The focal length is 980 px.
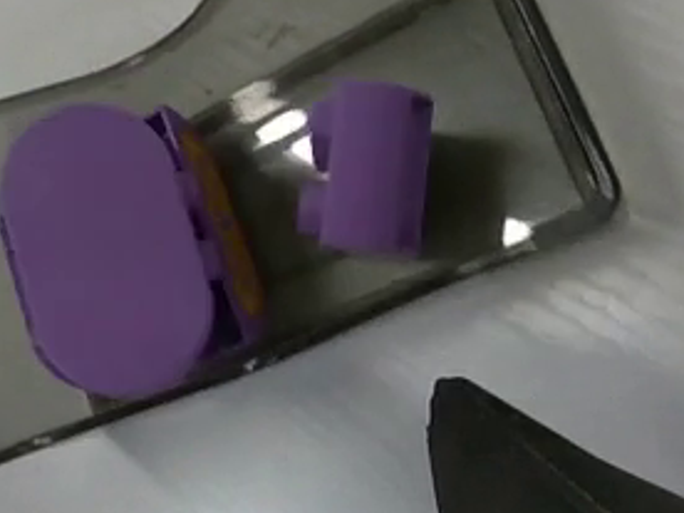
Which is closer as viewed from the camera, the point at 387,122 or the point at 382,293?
the point at 387,122

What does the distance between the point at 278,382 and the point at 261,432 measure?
0.046 feet

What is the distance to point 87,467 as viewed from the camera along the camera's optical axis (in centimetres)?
27.0

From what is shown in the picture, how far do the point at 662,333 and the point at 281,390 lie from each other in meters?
0.09

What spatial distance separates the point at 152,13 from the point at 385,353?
0.372 ft

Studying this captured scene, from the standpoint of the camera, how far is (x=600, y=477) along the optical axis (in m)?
0.11

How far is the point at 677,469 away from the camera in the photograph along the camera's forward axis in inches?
8.63

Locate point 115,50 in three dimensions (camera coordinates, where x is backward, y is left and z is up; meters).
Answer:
(-0.271, 0.064, 0.058)

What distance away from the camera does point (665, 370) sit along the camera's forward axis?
0.724 feet

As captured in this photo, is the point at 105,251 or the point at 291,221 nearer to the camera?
the point at 105,251

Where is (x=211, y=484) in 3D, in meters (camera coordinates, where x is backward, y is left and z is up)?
(-0.257, 0.035, -0.061)

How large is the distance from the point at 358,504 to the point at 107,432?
75 millimetres

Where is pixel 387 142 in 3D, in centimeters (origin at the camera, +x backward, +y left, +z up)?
(-20.0, -0.9, 2.3)

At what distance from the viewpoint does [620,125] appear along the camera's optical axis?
225mm

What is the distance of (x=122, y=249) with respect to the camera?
0.668 feet

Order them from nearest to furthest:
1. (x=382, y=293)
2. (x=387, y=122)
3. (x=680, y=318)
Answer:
(x=387, y=122) → (x=680, y=318) → (x=382, y=293)

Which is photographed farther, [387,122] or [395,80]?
[395,80]

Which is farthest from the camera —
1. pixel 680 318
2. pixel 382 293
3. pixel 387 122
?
pixel 382 293

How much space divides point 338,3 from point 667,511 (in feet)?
0.44

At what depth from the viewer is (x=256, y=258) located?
25.0cm

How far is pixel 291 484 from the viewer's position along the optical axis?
0.818 ft

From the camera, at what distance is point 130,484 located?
0.27 m

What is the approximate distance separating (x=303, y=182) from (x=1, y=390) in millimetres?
91
